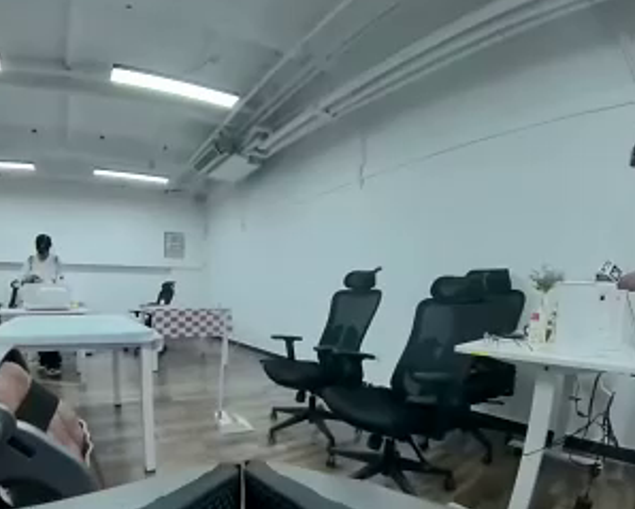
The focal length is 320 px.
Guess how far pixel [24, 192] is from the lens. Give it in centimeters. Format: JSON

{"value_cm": 407}

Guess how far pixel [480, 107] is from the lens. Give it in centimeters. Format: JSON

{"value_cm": 245}

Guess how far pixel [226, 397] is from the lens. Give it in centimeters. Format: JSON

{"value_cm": 252}

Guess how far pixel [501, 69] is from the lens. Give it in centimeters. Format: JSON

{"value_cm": 230}

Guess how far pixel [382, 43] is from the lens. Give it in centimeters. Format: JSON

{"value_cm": 298}

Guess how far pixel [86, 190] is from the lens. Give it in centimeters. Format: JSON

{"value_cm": 474}

